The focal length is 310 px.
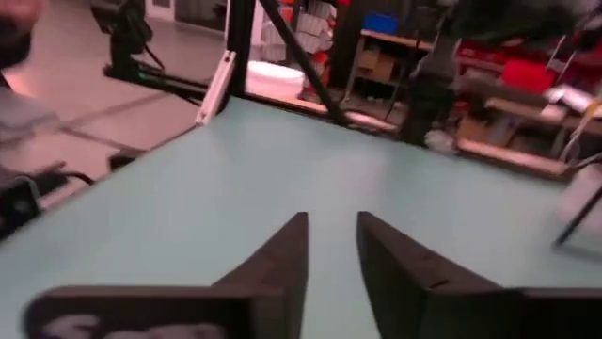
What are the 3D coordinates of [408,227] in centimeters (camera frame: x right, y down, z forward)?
(12.0, 6.4, 34.4)

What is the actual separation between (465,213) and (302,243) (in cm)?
38.3

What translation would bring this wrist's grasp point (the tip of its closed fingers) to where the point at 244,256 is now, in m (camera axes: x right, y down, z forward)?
(-0.060, 0.054, 0.149)

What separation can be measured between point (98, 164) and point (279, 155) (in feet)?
0.771

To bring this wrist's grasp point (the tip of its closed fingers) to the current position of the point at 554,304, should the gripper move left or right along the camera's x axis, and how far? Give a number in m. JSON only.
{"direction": "right", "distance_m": 0.018}

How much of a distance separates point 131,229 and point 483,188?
47.9cm

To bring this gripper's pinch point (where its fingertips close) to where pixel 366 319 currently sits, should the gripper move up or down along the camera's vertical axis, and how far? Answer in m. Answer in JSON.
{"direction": "down", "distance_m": 0.094}

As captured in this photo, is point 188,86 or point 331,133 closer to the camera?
point 331,133

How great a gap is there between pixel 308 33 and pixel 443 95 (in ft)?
6.771

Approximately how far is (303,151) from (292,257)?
39.1cm

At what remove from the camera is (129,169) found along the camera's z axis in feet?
1.082

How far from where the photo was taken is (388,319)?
0.251ft

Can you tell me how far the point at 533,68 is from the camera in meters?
2.013

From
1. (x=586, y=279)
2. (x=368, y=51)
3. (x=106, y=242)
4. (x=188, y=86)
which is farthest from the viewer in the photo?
(x=368, y=51)

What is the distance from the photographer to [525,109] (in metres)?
1.964

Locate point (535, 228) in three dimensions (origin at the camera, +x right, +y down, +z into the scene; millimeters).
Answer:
(309, 76, 400)

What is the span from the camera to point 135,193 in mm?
298

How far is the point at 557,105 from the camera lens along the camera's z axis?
1976mm

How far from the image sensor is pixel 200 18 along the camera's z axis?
16.393ft

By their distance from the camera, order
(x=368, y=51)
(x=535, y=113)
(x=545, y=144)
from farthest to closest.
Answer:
(x=368, y=51) > (x=545, y=144) > (x=535, y=113)

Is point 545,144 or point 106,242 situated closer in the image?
point 106,242

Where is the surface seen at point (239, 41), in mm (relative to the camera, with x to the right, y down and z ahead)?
(-112, -229, 541)

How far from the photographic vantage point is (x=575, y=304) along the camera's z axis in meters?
0.034

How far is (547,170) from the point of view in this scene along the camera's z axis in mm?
569

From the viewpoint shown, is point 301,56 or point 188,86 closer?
point 301,56

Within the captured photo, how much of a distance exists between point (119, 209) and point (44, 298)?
276 mm

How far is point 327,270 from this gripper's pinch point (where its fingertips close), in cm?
16.9
